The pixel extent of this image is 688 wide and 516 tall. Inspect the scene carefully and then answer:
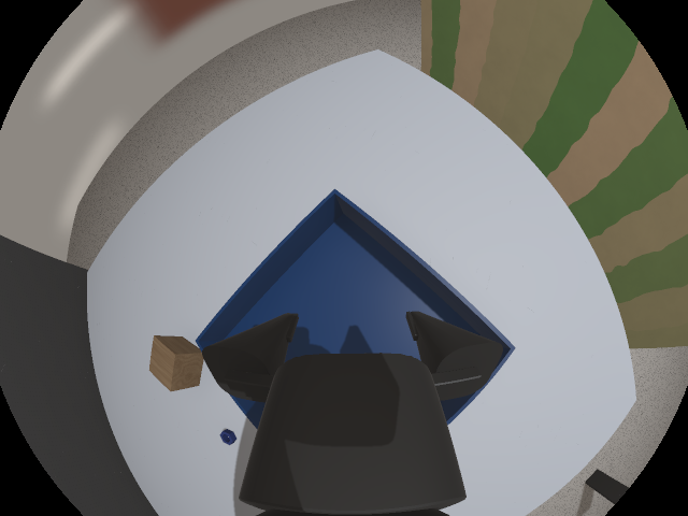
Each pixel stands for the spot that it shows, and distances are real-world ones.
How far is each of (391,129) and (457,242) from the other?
0.187 meters

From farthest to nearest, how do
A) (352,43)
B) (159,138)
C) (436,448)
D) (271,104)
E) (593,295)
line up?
(159,138)
(352,43)
(271,104)
(593,295)
(436,448)

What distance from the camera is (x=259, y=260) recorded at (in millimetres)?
269

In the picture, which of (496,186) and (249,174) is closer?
(496,186)

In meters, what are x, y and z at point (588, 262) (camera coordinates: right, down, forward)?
(0.333, 0.007, 0.182)

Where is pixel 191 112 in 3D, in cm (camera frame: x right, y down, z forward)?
(-158.6, -151.8, 166.2)

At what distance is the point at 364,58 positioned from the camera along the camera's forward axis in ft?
1.199

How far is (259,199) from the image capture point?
0.296 m

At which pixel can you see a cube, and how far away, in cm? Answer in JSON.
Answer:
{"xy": [175, 362], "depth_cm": 19.9}

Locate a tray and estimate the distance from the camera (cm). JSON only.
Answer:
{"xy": [347, 295], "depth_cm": 23.4}

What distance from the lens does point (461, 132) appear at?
26.8 centimetres

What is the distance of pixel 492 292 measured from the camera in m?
0.207

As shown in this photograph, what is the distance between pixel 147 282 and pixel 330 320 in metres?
0.354

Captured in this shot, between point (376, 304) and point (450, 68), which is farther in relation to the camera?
point (450, 68)

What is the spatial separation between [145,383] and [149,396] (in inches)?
0.98

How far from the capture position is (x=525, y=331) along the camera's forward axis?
0.187 m

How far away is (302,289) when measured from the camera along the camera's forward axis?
0.245 meters

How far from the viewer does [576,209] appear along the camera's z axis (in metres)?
0.285

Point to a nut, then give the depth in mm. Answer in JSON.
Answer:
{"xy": [226, 436], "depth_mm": 209}

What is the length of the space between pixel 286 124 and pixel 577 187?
0.565m
